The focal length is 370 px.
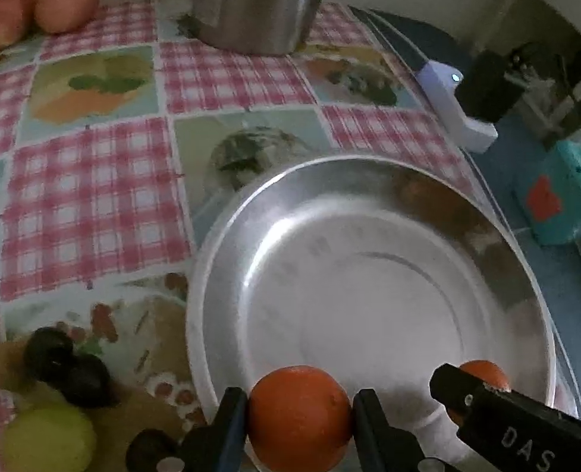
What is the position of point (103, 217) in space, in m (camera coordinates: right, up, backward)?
(-0.112, 0.015, -0.200)

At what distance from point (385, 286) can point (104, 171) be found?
0.195 metres

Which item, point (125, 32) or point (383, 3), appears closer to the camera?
point (125, 32)

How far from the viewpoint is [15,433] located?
0.346 feet

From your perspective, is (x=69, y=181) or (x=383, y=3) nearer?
(x=69, y=181)

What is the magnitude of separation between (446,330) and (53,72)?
0.382 meters

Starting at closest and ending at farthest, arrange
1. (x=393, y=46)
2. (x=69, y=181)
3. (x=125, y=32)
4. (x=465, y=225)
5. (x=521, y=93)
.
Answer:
1. (x=69, y=181)
2. (x=465, y=225)
3. (x=521, y=93)
4. (x=125, y=32)
5. (x=393, y=46)

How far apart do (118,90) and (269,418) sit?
0.884 feet

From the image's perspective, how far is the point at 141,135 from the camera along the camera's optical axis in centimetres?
23.8

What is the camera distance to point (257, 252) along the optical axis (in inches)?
7.96

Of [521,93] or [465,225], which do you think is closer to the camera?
[465,225]

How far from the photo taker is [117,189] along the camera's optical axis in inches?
8.33

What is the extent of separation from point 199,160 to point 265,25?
161mm

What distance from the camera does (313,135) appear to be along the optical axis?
0.274 m

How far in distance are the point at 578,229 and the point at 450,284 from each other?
0.160m

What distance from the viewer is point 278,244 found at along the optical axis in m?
0.213

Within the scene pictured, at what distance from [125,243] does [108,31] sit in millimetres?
266

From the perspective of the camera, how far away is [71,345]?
0.148m

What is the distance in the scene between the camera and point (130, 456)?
126 mm

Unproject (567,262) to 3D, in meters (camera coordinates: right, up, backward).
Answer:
(0.283, -0.013, -0.297)

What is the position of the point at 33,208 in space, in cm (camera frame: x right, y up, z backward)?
(-16.3, 2.5, -19.1)

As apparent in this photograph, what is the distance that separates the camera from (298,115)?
282mm

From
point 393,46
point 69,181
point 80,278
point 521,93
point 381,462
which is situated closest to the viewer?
point 381,462
